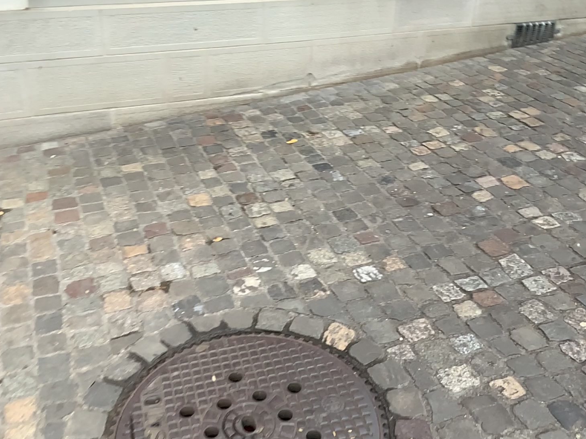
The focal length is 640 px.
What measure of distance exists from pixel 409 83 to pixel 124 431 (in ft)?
9.50

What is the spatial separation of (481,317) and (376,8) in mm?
2378

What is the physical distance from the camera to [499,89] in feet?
12.5

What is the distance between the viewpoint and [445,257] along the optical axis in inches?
92.7

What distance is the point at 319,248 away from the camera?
2.42 metres

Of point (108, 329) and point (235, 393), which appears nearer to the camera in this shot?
point (235, 393)

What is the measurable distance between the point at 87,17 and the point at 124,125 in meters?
0.58

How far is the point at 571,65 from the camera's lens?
4.24m

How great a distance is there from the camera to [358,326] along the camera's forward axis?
2032 mm

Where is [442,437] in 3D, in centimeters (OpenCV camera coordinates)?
(38, 56, 166)

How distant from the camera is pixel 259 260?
2.35 m

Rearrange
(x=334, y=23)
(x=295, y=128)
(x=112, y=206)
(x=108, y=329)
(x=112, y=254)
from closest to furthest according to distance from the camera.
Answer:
(x=108, y=329) → (x=112, y=254) → (x=112, y=206) → (x=295, y=128) → (x=334, y=23)

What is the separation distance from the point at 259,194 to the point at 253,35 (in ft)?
3.96

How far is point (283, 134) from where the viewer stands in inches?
130

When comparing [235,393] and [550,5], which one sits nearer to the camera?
[235,393]

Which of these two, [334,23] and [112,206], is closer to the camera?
[112,206]

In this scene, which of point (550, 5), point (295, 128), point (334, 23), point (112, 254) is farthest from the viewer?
point (550, 5)

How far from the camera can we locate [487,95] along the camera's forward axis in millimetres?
3738

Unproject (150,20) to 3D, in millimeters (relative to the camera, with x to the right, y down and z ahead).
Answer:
(-729, -1023, 3265)

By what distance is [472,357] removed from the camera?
1914 millimetres

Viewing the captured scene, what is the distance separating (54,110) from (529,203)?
7.63 ft

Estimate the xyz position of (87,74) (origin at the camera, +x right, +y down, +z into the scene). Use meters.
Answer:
(-1.05, -0.74, 3.24)

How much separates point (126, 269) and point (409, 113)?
6.25 feet
